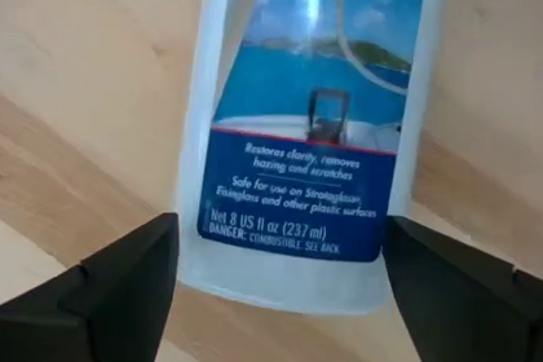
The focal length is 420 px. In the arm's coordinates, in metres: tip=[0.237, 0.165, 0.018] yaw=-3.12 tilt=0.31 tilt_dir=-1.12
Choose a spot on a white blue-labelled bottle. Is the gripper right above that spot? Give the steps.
White blue-labelled bottle: pixel (314, 119)
Spot straight below the gripper: (283, 231)
Error right in the image ≈ 0.008 m
Error up in the image ≈ 0.029 m
Image right, in the arm's axes = (cos(yaw), sin(yaw)) = (cos(-3.12), sin(-3.12)) = (-1.000, -0.022)
Image up, in the arm's axes = (-sin(yaw), cos(yaw)) = (0.022, -1.000)
Move = error right · image right + error up · image up = 0.008 · (-1.000, -0.022) + 0.029 · (0.022, -1.000) = (-0.007, -0.029) m
New position = tip + move = (0.237, 0.165) + (-0.007, -0.029) = (0.230, 0.136) m
Length of the move = √((-0.007)² + (-0.029)²) = 0.030 m
Lined up (within 0.02 m)? 0.030 ≥ 0.02, so no
